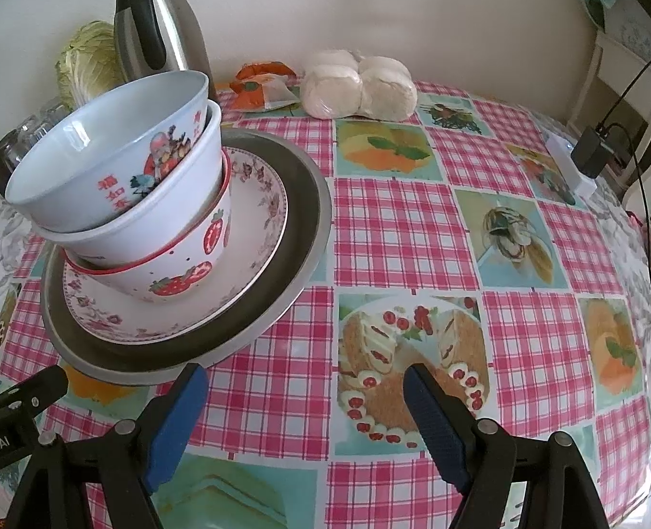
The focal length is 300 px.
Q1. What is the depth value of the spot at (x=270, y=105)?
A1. The spot at (x=270, y=105) has a depth from the camera of 34.5 centimetres.

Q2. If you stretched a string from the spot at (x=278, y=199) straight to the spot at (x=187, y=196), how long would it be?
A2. Straight-line distance, the spot at (x=278, y=199) to the spot at (x=187, y=196): 8.4 centimetres.

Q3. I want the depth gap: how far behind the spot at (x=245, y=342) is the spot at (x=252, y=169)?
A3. The range offset of the spot at (x=252, y=169) beyond the spot at (x=245, y=342) is 8.7 centimetres.

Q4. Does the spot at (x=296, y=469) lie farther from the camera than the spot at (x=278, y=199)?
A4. Nope

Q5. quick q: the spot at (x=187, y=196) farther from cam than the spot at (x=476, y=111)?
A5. Nope

